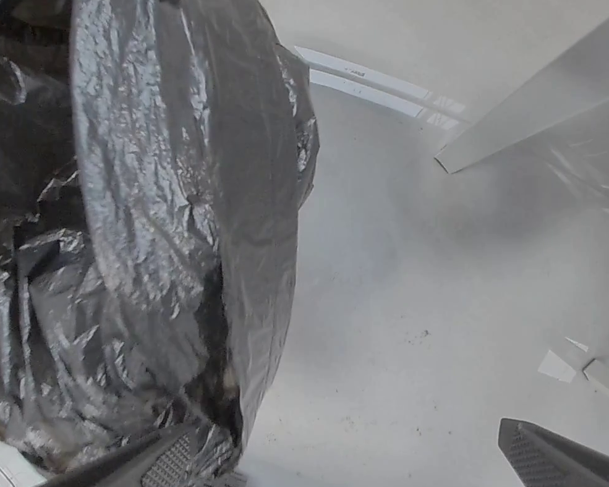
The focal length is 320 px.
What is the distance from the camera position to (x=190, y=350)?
0.299ft

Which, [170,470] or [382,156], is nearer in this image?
[170,470]

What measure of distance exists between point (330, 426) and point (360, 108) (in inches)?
14.48

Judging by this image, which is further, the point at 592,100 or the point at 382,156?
the point at 382,156

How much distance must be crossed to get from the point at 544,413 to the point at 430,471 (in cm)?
17.1

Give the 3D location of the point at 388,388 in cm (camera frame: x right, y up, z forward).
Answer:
(9.6, -16.8, 34.0)

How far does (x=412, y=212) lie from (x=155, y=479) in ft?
1.003

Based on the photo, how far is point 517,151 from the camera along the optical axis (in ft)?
0.956

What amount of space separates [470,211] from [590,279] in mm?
181

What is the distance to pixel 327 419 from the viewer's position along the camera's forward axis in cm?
35.7

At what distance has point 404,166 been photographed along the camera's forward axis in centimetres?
31.2

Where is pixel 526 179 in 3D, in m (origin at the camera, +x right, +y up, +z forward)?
(0.236, 0.073, 0.293)

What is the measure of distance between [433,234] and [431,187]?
0.049 m

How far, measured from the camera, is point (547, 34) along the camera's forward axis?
26.7 cm

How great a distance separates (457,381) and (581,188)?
0.879 feet

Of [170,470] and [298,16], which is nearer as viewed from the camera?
[170,470]

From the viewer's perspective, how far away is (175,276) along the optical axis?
0.077 meters

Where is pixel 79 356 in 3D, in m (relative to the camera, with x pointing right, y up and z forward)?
(-0.082, -0.039, 0.099)

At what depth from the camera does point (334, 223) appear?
330mm

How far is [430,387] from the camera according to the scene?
332 millimetres

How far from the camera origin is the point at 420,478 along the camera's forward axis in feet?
1.137
